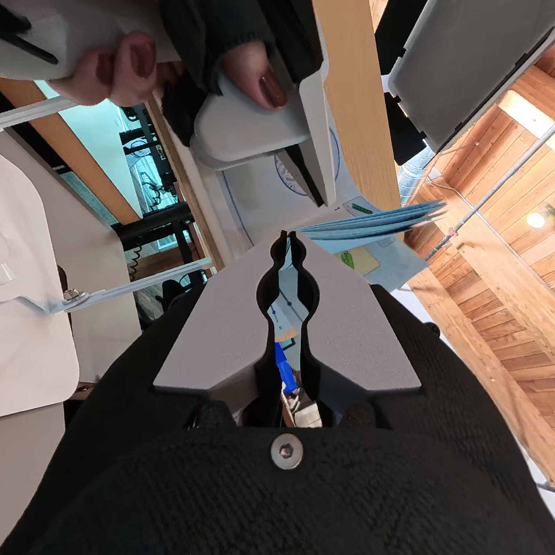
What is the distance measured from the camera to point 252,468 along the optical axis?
0.166 feet

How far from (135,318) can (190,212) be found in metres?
0.21

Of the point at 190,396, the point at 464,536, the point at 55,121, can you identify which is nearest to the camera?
the point at 464,536

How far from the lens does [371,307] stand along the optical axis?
8.6cm

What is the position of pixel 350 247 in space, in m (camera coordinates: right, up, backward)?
(0.046, 0.020, -0.172)

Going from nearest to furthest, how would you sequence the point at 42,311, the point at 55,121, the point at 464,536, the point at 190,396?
the point at 464,536 < the point at 190,396 < the point at 42,311 < the point at 55,121

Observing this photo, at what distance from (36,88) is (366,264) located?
0.37 metres

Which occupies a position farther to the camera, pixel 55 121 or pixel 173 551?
pixel 55 121

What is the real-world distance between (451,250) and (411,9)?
3540 millimetres

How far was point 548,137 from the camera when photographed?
1.54 m

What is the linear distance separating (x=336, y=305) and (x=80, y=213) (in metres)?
0.42

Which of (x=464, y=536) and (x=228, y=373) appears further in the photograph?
(x=228, y=373)

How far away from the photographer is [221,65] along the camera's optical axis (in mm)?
102

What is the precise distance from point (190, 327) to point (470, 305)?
4.22 metres

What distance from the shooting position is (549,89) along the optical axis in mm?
1741

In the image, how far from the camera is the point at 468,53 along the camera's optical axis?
0.41m

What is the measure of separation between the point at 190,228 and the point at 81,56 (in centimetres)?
176.2

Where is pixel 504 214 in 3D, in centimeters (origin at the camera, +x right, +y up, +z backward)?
(218.4, 61.5, -255.4)

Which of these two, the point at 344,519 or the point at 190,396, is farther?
the point at 190,396

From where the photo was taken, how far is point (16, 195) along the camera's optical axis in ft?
0.85

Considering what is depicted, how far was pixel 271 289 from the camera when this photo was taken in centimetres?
10.4

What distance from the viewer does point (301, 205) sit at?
0.821ft

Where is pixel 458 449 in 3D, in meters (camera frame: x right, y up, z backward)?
(0.035, -0.032, -0.054)
